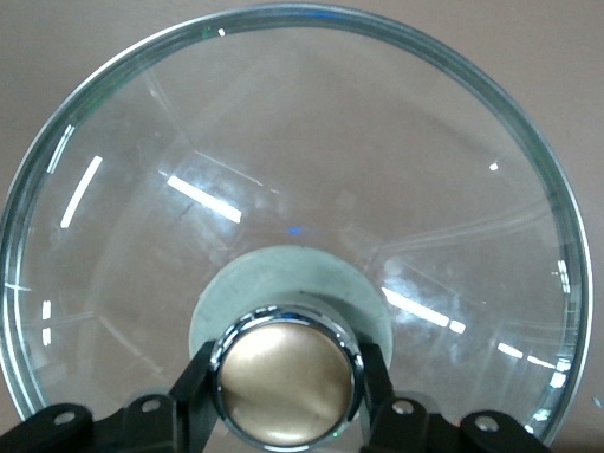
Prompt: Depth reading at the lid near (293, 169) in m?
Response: 0.329 m or so.

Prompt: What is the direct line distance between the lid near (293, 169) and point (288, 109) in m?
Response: Just about 0.043 m.

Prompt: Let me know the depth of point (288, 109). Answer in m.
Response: Roughly 0.319 m from the viewpoint.

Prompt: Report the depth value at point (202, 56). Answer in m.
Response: Approximately 0.301 m.

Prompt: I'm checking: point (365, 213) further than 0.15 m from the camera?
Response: yes

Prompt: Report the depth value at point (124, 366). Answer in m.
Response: I'd say 0.335 m.

